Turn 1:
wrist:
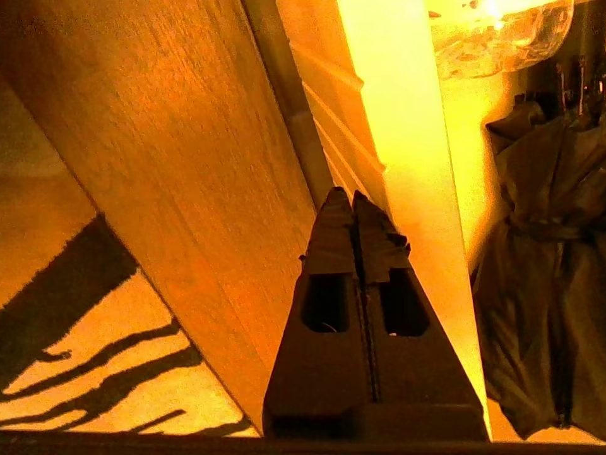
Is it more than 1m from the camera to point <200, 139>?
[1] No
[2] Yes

[1]

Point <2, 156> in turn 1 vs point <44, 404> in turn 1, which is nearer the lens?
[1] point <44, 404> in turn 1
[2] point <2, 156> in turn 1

[2]

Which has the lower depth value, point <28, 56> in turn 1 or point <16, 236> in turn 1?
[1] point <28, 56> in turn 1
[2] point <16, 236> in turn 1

[1]

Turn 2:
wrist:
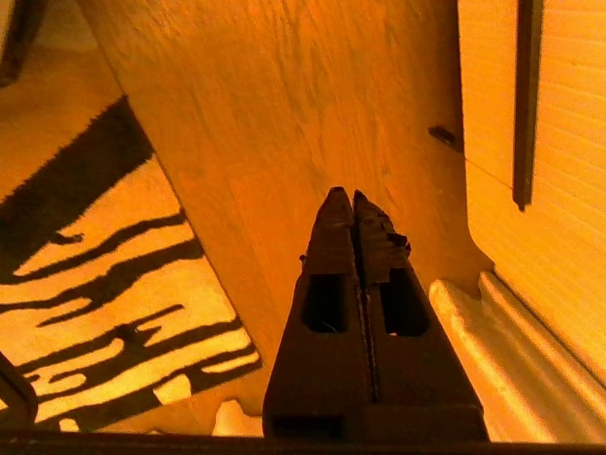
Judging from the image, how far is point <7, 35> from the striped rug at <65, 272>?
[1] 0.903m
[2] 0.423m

[2]

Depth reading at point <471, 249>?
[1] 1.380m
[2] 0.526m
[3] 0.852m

[3]

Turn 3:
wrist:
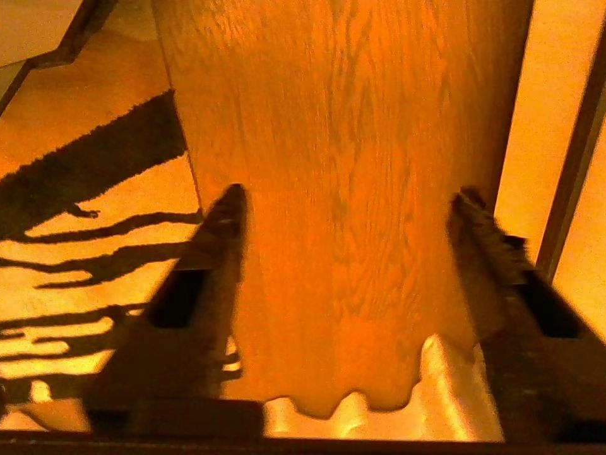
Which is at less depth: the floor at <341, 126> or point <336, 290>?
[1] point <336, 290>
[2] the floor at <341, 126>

[2]

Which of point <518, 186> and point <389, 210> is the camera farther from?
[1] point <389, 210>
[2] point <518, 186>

[1]

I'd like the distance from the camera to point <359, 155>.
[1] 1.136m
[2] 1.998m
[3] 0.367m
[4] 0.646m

[4]

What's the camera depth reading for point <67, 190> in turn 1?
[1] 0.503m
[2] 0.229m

[1]

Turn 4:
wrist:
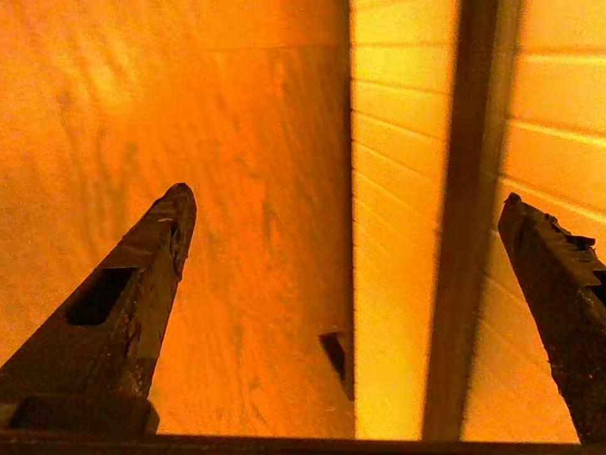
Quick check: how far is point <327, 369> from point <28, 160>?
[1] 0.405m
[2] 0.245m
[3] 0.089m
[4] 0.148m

[1]

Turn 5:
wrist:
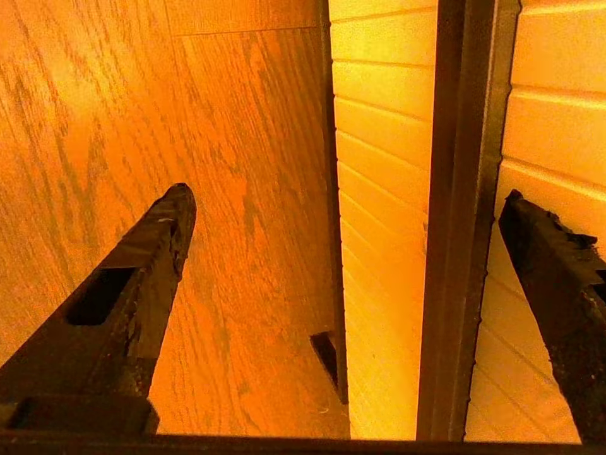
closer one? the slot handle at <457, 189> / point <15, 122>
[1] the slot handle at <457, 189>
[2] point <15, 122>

[1]

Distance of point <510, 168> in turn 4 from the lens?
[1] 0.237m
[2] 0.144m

[2]

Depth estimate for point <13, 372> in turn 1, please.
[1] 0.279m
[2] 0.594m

[2]

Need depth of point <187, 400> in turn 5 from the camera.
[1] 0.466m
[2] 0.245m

[1]

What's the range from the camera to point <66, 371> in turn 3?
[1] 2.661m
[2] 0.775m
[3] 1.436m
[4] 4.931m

[2]

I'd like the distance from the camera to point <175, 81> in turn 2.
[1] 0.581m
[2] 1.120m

[1]

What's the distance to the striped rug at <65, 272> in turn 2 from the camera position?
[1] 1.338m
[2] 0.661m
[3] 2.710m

[2]

